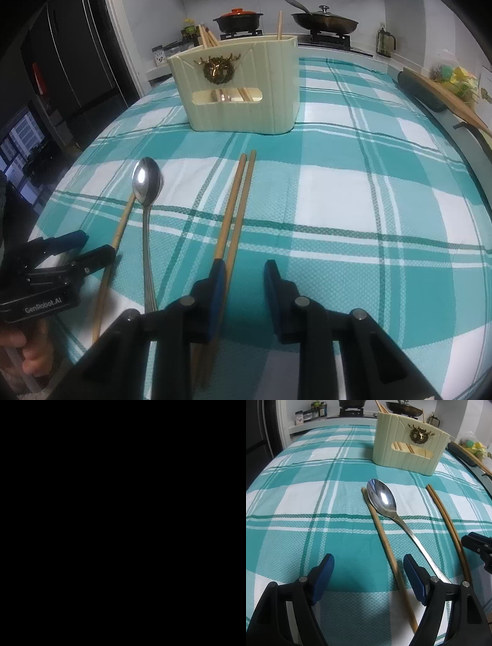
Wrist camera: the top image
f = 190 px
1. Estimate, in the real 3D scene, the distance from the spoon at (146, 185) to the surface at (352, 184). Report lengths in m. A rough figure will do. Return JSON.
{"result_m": 0.22}
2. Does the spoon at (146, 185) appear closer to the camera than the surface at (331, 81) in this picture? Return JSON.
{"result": true}
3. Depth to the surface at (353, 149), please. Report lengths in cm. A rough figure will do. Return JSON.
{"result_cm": 21}
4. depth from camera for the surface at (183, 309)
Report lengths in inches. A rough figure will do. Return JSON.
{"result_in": 3}
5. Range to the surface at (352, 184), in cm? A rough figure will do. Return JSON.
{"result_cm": 17}
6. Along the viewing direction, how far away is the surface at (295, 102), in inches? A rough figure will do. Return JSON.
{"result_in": 9}
